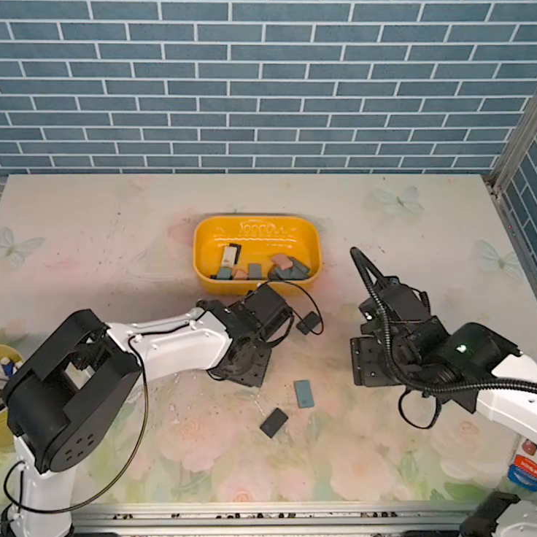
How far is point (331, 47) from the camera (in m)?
1.01
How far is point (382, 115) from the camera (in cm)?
113.5
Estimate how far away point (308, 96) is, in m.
1.09
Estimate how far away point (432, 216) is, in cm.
117.9
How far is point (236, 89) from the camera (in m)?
1.08
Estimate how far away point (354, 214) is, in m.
1.19
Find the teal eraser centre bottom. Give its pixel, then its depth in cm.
(305, 399), 90.1 cm
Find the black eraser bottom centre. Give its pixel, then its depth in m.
(276, 419), 0.883 m
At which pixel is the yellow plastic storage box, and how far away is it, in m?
(262, 237), 1.124 m
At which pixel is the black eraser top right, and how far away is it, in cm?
(311, 319), 99.3 cm
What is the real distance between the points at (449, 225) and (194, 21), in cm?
68.1
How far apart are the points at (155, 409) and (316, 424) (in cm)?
26.7
